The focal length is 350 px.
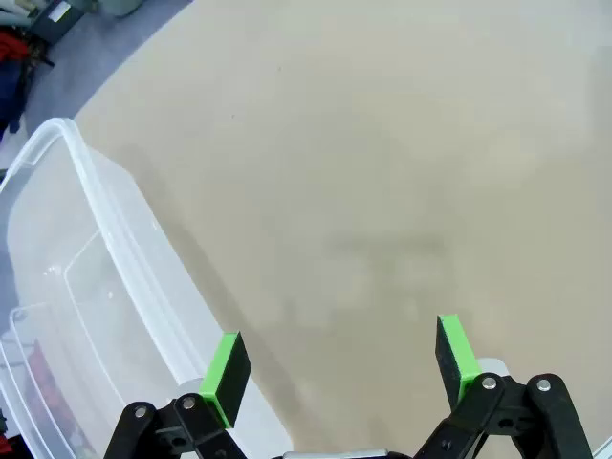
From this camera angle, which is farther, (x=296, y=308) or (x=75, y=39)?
(x=75, y=39)

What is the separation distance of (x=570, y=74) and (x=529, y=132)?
86 millimetres

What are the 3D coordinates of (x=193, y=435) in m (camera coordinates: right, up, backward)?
(-0.031, -0.055, -0.081)

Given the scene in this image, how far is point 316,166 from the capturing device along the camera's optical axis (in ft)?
0.86

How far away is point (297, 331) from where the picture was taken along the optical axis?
253 mm

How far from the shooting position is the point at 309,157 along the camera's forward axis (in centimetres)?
26.5

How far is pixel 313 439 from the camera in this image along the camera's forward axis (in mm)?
240

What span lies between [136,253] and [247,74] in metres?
0.19

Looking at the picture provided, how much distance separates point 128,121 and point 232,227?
0.17 metres

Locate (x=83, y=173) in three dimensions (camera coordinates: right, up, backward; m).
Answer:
(-0.145, 0.039, -0.191)

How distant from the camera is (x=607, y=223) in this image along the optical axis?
0.20m

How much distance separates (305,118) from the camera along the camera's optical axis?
269 millimetres

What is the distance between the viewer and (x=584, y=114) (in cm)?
21.6

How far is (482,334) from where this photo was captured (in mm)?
222

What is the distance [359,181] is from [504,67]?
0.17 metres

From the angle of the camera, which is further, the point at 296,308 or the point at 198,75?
the point at 198,75

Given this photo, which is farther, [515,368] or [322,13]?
[322,13]

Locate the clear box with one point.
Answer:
(90,186)
